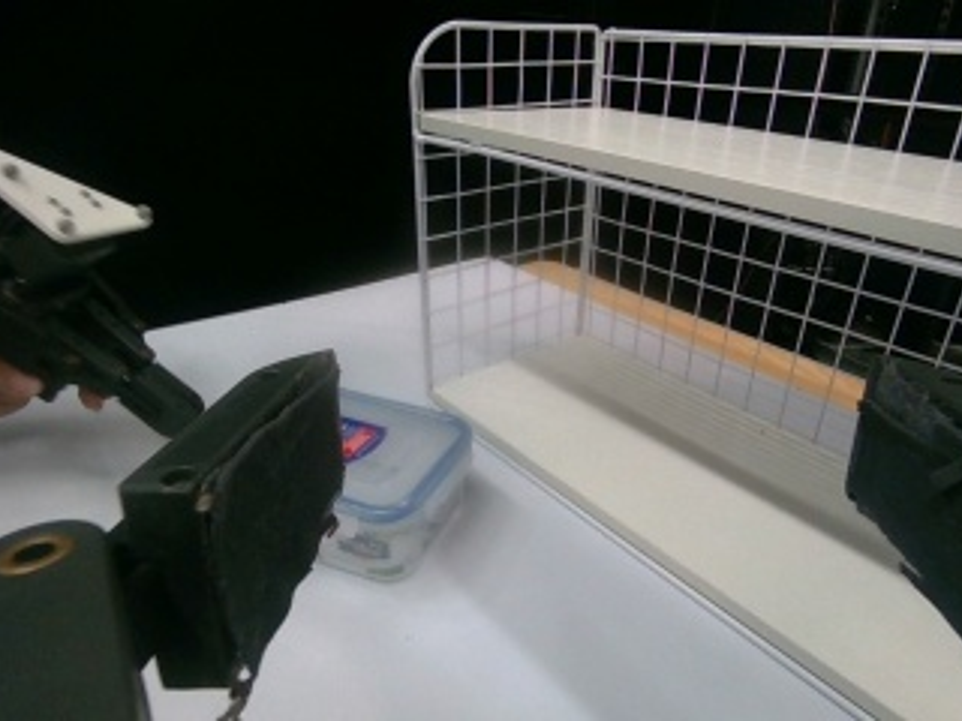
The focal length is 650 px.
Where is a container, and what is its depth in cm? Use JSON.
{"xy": [383, 485], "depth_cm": 31.0}
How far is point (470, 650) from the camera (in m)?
0.288
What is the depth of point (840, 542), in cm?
33.8
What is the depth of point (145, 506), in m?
0.062
